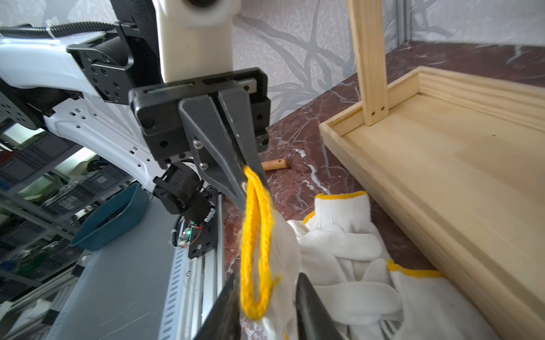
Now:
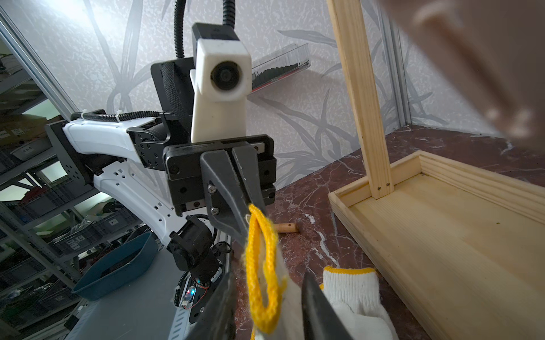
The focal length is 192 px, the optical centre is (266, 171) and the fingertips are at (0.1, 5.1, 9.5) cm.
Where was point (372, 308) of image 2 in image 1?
[363, 226]
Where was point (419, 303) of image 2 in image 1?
[410, 216]
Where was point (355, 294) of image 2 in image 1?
[346, 216]
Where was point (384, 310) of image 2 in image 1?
[374, 227]
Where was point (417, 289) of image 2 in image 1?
[409, 204]
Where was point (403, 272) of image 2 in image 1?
[395, 190]
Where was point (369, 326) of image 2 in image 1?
[359, 242]
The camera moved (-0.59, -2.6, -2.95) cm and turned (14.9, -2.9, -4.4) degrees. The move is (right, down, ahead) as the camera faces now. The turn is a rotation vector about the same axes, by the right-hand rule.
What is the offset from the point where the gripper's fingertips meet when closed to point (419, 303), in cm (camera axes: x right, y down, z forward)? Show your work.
Same point in image 1: (410, 216)
Lens distortion: small
With the camera's turn undone = (410, 216) rotated by (-14.9, 2.9, 4.4) degrees = (437, 291)
Shift in x = 437 - 419 = 18 px
Pixels from centre = 437 - 266 = 171 px
Depth = (focal length × move right - pixels from centre × move ahead) / shift = (192 × (-0.59) - 171 × (-2.95)) / 18 = (-113.28 - (-504.45)) / 18 = 391.17 / 18 = 21.7 cm
Right of the camera ≈ 17.4 cm
Down from the camera ≈ 14.0 cm
Offset = (right, down, depth) - fingertips = (17.4, 14.0, 21.7) - (0.1, 5.1, 9.5) = (17.3, 8.9, 12.2) cm
Between the fingers? no
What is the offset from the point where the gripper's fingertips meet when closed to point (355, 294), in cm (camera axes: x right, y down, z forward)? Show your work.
Same point in image 1: (346, 216)
Lens distortion: small, but non-square pixels can throw off triangulation
Depth ≈ 26.3 cm
Right of the camera ≈ 12.2 cm
Down from the camera ≈ 15.8 cm
Offset = (right, down, depth) - fingertips = (12.2, 15.8, 26.3) - (0.1, 5.1, 9.5) = (12.1, 10.7, 16.8) cm
Between the fingers? no
